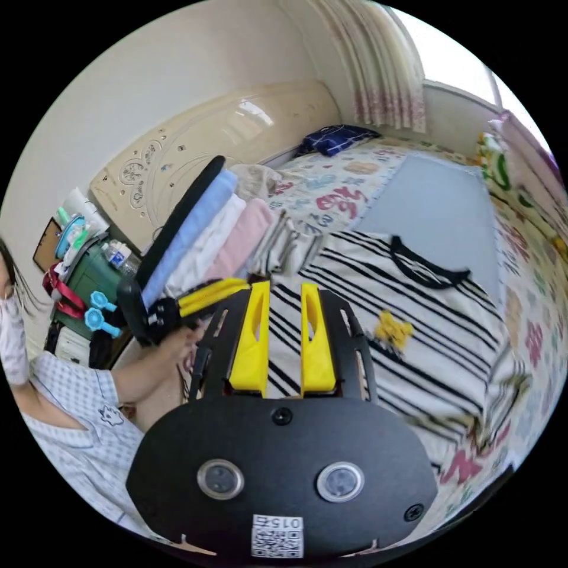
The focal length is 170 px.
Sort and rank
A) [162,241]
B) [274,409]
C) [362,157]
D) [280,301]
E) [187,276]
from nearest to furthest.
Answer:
[274,409]
[162,241]
[187,276]
[280,301]
[362,157]

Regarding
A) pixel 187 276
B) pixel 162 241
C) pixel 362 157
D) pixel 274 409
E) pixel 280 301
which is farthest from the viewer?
pixel 362 157

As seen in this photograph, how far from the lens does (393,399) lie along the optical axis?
264mm

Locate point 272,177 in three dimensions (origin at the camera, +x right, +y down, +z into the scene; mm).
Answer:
(-72, -640, 837)

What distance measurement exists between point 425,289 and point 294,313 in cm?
36.9

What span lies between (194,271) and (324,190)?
72.8cm

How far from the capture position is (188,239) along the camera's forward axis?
14.39 inches

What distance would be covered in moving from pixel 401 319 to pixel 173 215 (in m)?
0.598

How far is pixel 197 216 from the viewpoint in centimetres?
35.6

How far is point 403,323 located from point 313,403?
15.80 inches

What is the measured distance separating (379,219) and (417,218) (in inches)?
6.28

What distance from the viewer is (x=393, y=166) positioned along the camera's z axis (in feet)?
2.414

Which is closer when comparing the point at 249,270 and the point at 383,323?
the point at 383,323

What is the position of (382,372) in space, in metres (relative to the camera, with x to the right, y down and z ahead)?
(0.215, 0.184, 0.303)

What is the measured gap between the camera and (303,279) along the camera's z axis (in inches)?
19.80

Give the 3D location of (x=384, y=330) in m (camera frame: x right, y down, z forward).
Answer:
(0.236, 0.098, 0.347)

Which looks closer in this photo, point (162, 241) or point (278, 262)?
point (162, 241)

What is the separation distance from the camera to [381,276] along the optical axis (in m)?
0.417

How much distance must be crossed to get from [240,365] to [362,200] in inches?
31.35

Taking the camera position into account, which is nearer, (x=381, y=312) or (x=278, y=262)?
(x=381, y=312)

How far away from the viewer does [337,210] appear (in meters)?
0.648

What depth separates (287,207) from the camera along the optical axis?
0.766 meters

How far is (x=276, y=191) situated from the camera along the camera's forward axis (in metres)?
0.877
